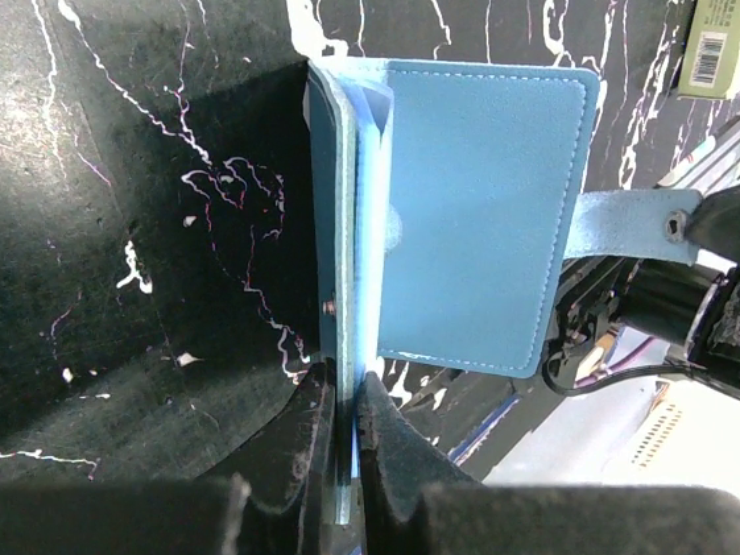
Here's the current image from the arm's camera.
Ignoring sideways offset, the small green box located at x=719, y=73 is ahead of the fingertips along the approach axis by 26.0 cm.
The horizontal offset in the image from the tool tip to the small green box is 23.3 cm to the right.
